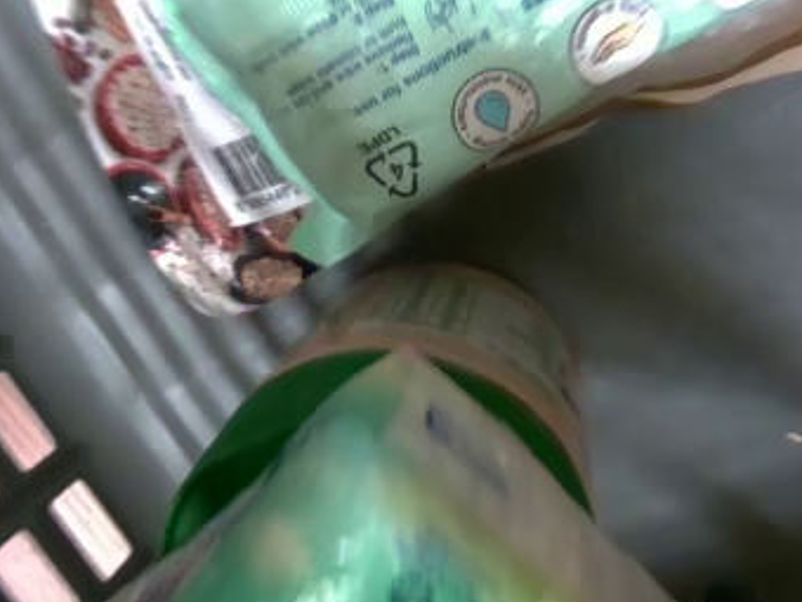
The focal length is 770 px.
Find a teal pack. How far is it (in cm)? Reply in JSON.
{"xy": [397, 38], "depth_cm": 11.3}
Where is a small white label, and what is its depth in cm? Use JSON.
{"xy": [255, 194], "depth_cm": 15.5}
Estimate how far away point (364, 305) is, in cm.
15.2
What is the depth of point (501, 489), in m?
0.08
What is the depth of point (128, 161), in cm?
16.4
